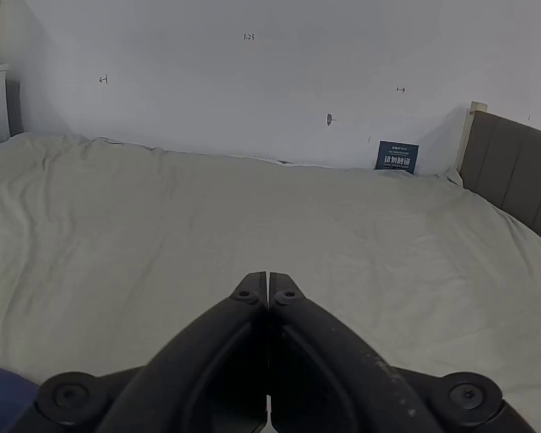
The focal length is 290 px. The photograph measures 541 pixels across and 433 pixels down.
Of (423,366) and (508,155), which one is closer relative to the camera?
(423,366)

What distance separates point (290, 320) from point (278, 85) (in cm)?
103.2

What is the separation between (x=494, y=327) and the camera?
1.247 ft

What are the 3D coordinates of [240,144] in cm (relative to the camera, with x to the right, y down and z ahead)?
(-11.9, -28.1, 109.9)

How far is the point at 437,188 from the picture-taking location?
0.906 metres

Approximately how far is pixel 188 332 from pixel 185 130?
3.678ft

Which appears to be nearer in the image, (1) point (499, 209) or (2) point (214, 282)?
(2) point (214, 282)

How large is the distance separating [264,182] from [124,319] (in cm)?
59.0

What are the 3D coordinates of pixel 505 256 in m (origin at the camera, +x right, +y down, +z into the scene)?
(0.550, 0.130, 0.534)

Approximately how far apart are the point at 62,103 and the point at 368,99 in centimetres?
138.8

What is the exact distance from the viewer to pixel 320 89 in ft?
3.206

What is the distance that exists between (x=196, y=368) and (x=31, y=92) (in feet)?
5.519

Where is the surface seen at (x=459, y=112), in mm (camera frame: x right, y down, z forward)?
(800, -393, 972)

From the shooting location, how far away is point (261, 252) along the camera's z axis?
0.566 metres

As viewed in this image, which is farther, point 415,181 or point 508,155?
point 415,181

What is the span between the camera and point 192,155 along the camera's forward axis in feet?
3.345

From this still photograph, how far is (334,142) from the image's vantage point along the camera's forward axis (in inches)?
42.20

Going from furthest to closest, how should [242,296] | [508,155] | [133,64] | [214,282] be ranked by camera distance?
1. [133,64]
2. [508,155]
3. [214,282]
4. [242,296]

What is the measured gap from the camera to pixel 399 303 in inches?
17.92

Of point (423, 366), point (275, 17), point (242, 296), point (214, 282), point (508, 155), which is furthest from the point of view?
point (275, 17)

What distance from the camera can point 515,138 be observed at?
0.657m

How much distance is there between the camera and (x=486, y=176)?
0.805 metres

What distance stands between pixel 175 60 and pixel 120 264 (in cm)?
83.9
